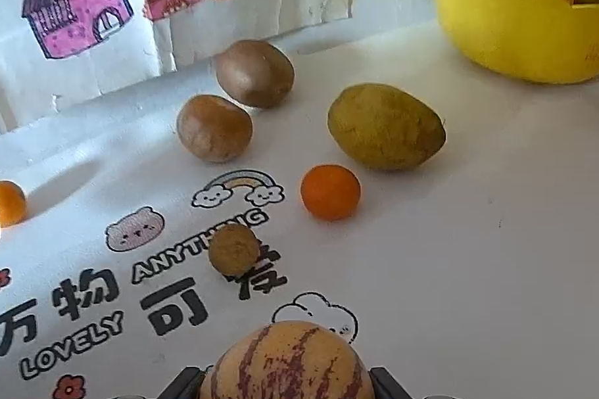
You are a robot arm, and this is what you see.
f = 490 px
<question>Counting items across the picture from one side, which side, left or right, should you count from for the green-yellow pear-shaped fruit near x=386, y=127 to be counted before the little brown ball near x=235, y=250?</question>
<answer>right</answer>
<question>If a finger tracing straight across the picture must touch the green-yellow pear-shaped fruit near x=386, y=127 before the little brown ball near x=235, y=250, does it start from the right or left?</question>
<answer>right</answer>
